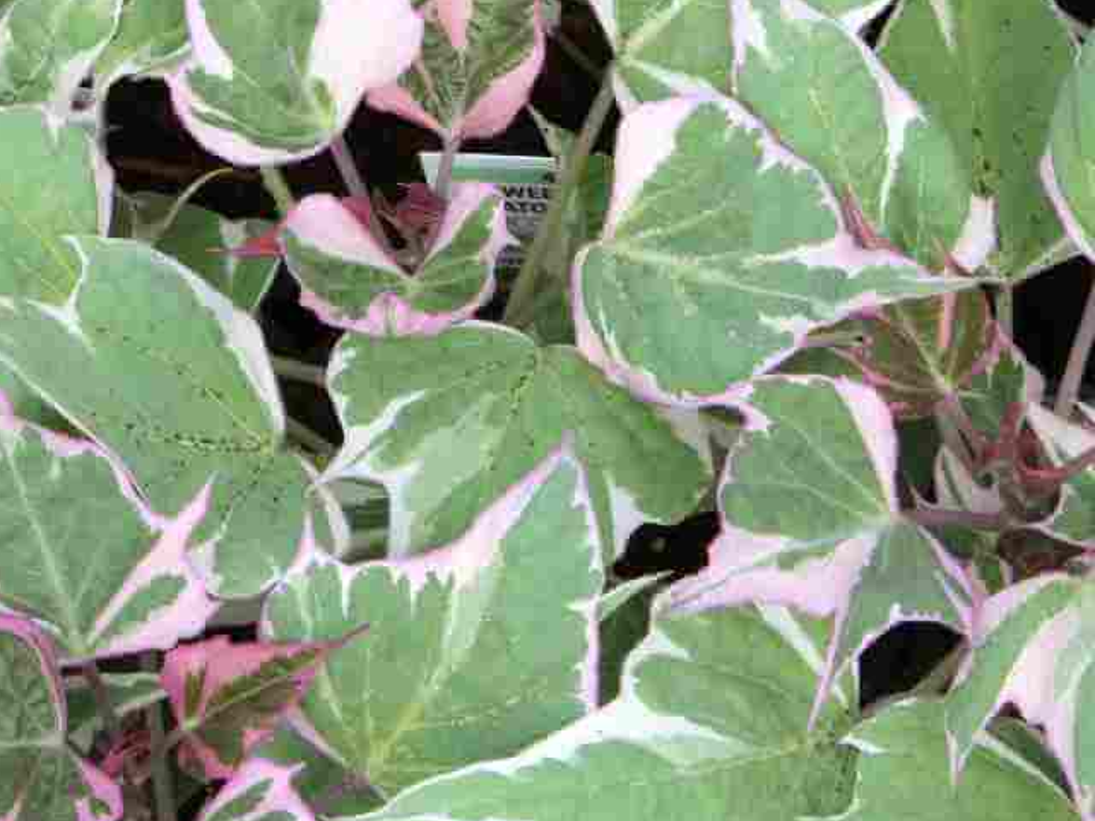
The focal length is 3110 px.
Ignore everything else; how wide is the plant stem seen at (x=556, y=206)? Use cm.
0.4 cm
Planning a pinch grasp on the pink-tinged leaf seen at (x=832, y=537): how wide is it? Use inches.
2.3 in
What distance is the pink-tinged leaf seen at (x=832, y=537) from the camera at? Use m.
0.642 m
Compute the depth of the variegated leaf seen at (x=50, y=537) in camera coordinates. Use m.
0.630 m
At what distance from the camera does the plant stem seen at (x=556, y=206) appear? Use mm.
712 mm
